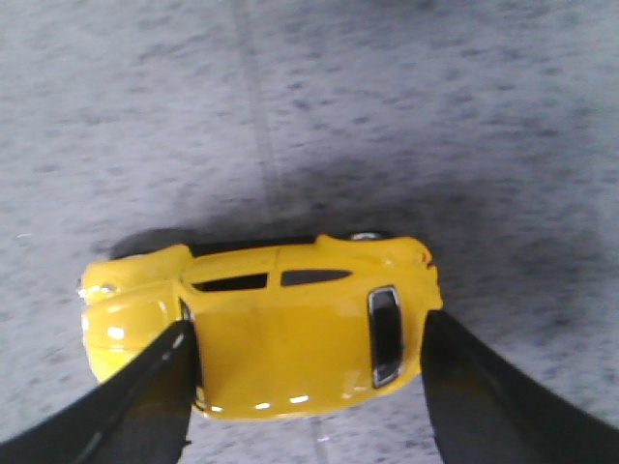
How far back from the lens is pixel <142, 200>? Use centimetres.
14.8 centimetres
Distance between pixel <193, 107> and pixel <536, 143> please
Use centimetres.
10.4 centimetres
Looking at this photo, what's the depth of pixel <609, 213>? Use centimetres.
14.8 centimetres
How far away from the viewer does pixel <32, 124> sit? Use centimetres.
14.4 centimetres
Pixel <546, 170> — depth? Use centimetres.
14.6 centimetres
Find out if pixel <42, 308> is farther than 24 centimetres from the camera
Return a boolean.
false
